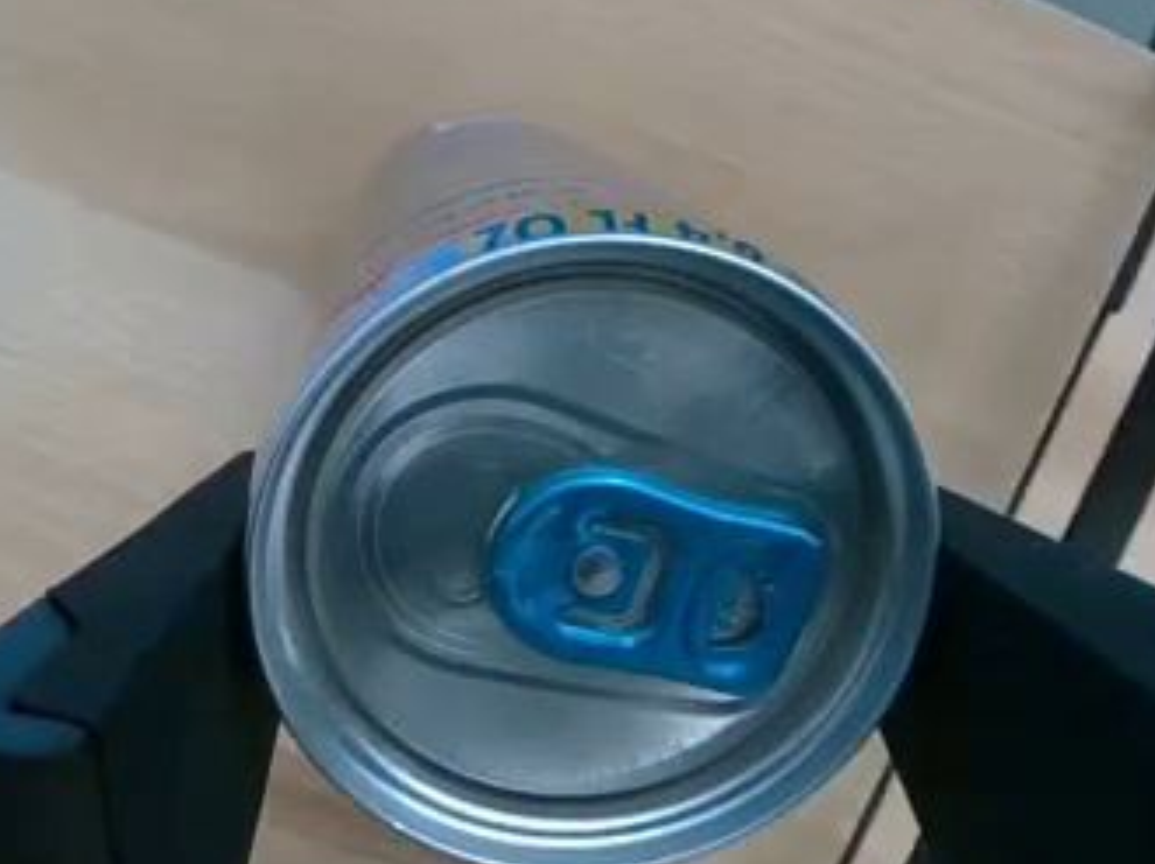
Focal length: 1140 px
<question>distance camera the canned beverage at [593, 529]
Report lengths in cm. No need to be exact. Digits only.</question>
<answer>8</answer>
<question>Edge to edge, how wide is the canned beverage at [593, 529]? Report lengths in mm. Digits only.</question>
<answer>50</answer>
